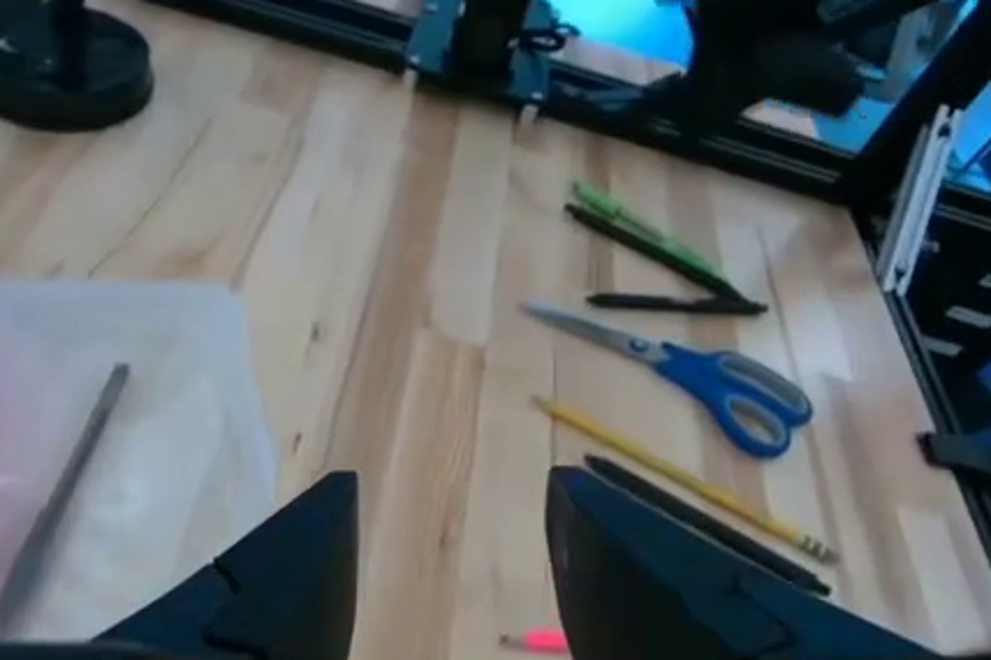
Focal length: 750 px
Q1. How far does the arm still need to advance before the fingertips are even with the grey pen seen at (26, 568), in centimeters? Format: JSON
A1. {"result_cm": 17.2}

